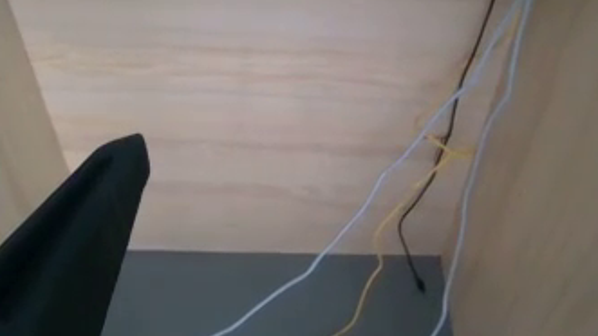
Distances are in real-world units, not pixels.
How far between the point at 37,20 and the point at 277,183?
1.578 ft

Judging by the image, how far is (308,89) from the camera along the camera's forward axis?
3.299 ft

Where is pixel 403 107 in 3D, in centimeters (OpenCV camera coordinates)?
(17.9, -9.8, 102.4)

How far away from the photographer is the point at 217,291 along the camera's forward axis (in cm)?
125.7

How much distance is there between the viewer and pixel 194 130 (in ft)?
3.53

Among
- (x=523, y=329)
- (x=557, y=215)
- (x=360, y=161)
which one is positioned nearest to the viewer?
(x=557, y=215)

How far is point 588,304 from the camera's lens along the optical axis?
0.68 meters

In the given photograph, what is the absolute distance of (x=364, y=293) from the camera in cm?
125.1

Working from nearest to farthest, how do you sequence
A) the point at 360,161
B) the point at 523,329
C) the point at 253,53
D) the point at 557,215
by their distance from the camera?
the point at 557,215
the point at 523,329
the point at 253,53
the point at 360,161

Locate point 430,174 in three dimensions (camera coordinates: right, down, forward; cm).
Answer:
(25.0, 1.5, 113.6)

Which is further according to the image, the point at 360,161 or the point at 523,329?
the point at 360,161

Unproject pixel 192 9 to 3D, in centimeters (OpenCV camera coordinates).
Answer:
(-15.0, -22.6, 91.0)

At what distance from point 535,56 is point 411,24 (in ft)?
0.61

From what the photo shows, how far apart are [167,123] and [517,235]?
1.958 ft

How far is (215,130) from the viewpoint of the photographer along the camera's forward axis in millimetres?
1075

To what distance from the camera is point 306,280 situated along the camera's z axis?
1.27 m

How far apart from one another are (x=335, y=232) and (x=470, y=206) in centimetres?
29.3

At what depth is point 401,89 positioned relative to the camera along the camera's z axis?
39.30 inches

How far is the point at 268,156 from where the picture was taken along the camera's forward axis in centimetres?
111.6

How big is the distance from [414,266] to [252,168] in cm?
41.9

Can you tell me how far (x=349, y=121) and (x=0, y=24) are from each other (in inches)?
21.24

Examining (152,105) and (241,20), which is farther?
(152,105)

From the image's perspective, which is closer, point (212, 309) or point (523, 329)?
point (523, 329)
